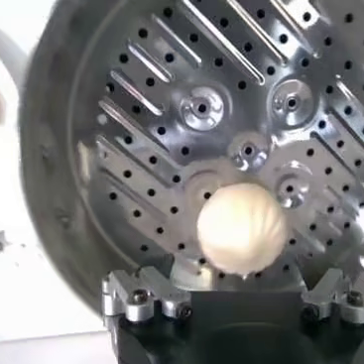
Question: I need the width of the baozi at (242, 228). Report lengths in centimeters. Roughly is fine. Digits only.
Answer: 7

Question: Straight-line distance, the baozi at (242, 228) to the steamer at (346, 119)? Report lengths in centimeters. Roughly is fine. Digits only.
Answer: 13

